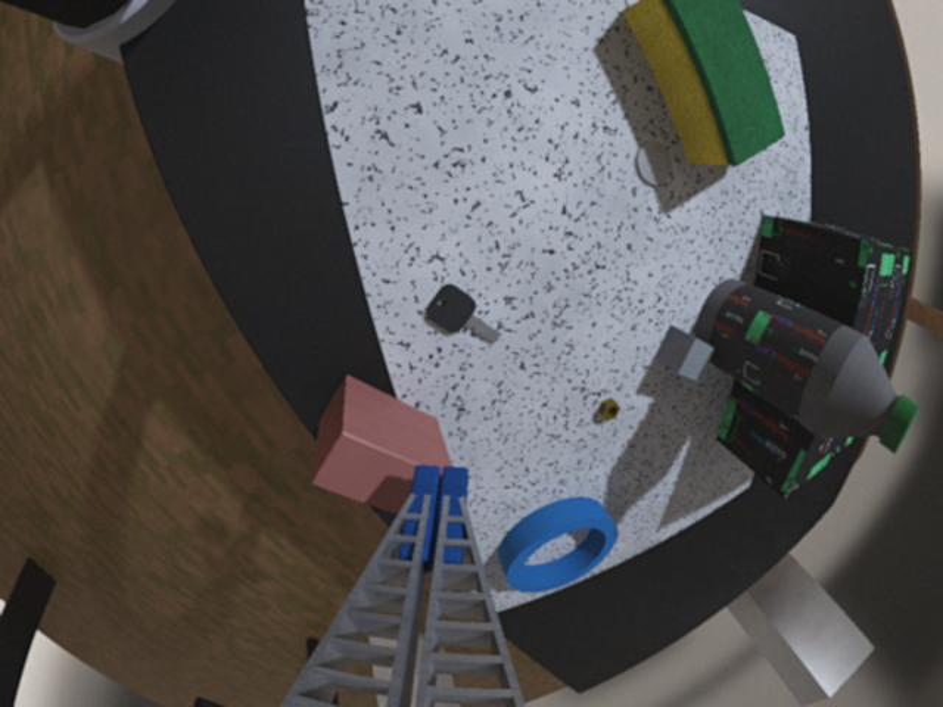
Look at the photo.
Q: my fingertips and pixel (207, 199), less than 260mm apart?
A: Yes.
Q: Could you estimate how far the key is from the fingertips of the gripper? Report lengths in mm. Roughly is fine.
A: 81
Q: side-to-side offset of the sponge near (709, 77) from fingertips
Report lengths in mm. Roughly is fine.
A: 124 right
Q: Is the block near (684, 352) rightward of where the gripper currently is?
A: Yes.
